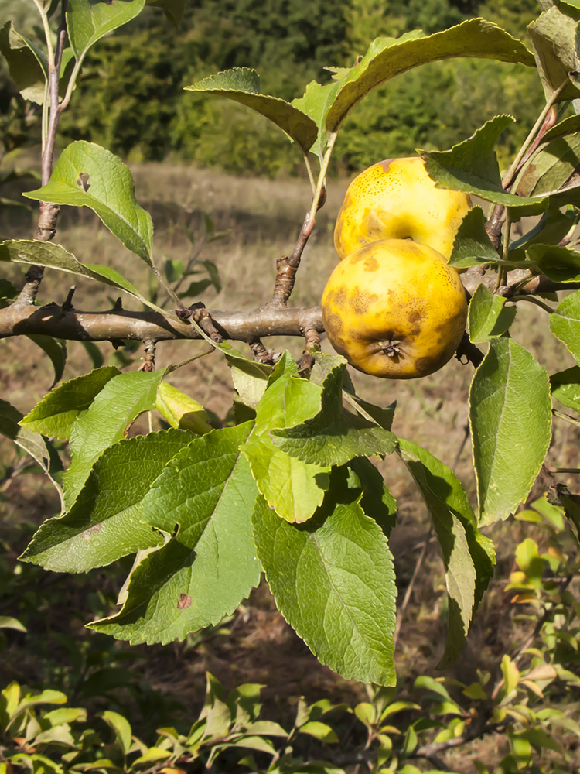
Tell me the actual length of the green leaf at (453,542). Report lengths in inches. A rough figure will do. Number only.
3
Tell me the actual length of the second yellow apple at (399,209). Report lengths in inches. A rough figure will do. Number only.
2
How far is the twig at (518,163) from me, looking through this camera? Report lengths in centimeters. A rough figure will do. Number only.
38
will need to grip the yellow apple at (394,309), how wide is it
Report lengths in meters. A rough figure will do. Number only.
0.06
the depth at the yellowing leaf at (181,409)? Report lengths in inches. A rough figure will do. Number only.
15
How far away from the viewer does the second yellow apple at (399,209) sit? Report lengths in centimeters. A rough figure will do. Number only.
41
